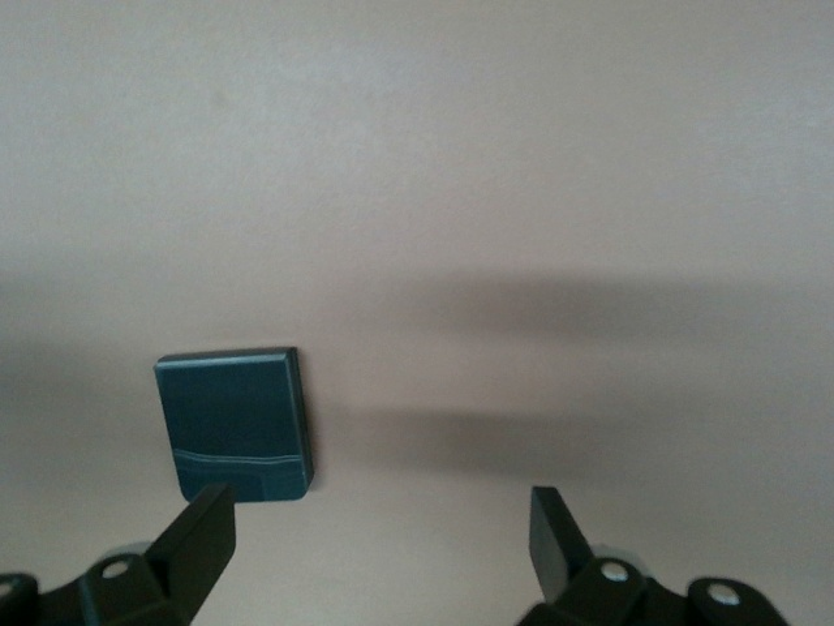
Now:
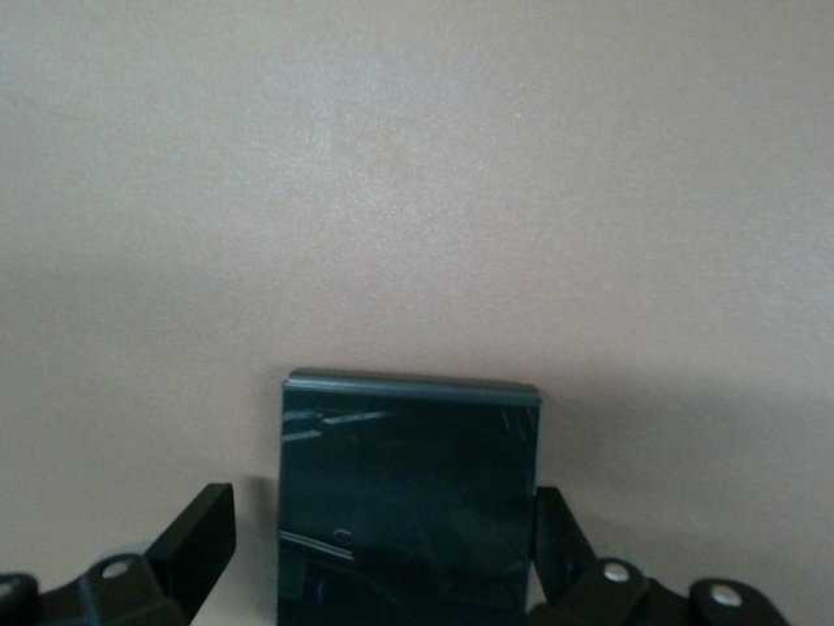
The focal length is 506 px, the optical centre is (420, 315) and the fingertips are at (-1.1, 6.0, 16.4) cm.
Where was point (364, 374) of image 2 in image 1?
[204, 354]
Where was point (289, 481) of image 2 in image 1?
[174, 428]
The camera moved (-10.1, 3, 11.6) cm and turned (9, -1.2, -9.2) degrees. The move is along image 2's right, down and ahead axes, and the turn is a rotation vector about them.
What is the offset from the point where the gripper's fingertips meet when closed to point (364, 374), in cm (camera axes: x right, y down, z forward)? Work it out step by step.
Same point in image 1: (204, 354)
Lens distortion: small
Corrected for the turn = (204, 354) rotated by (-9, 1.2, 9.2) degrees = (202, 399)
Disparity in x = 202 − 364 = -162 px
Pixels from centre = 202 − 420 = -218 px
Depth = (focal length × move right − pixels from centre × move ahead) / disparity = (506 × (-10.1) − (-218) × 11.6) / (-162) = (-5110.6 − (-2528.8)) / (-162) = -2581.8 / (-162) = 15.9 cm
Right of the camera = (x − centre x) × depth / focal length = (364 − 420) × 15.9 / 506 = -1.8 cm
Down from the camera = (y − centre y) × depth / focal length = (374 − 315) × 15.9 / 506 = 1.9 cm
Offset = (right, down, depth) − fingertips = (-1.8, 1.9, 15.9) − (-1.1, 6.0, 16.4) = (-0.7, -4.1, -0.5) cm
Would closing now pinch that exact spot? no
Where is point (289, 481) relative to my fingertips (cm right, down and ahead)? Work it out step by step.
Same point in image 1: (174, 428)
Lens distortion: small
Corrected for the turn = (174, 428) rotated by (-9, 1.2, 9.2) degrees = (155, 471)
Disparity in x = 155 − 289 = -134 px
Pixels from centre = 155 − 420 = -265 px
Depth = (focal length × move right − pixels from centre × move ahead) / disparity = (506 × (-10.1) − (-265) × 11.6) / (-134) = (-5110.6 − (-3074)) / (-134) = -2036.6 / (-134) = 15.2 cm
Right of the camera = (x − centre x) × depth / focal length = (289 − 420) × 15.2 / 506 = -3.9 cm
Down from the camera = (y − centre y) × depth / focal length = (481 − 315) × 15.2 / 506 = 5.0 cm
Offset = (right, down, depth) − fingertips = (-3.9, 5.0, 15.2) − (-1.1, 6.0, 16.4) = (-2.8, -1.0, -1.2) cm
Would closing now pinch that exact spot? maybe
